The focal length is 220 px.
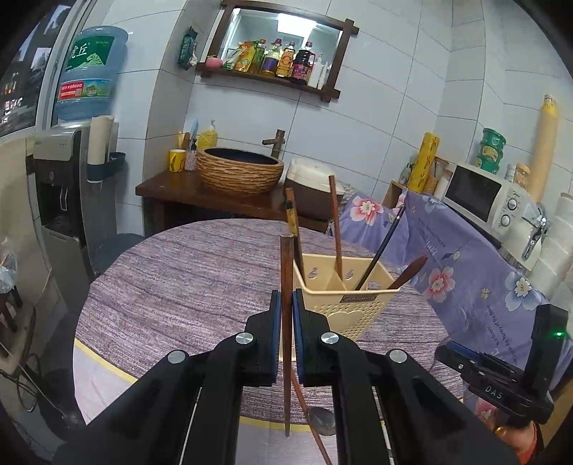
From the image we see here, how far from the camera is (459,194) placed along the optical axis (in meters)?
0.79

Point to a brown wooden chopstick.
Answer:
[285,271]

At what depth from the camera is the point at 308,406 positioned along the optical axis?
232 mm

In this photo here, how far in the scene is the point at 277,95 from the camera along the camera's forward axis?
3.203ft

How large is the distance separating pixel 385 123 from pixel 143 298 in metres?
1.37

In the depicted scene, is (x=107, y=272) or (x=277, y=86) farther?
(x=277, y=86)

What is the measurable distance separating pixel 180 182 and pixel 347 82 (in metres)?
1.01

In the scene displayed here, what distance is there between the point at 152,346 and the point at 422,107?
1629 millimetres

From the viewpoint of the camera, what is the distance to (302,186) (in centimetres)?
74.8

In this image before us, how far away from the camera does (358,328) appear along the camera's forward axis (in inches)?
11.49

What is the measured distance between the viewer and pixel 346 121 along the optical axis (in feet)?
3.49

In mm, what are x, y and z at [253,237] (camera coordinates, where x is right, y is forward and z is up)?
(-90, 587, 6)

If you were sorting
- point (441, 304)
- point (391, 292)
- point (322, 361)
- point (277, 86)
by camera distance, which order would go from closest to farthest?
1. point (322, 361)
2. point (391, 292)
3. point (441, 304)
4. point (277, 86)

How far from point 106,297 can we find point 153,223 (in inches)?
28.32

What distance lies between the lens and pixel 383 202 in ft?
4.33

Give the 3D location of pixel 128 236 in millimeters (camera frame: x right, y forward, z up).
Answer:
(-733, 824, 15)

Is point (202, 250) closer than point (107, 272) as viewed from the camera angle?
No

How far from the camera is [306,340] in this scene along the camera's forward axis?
0.253ft
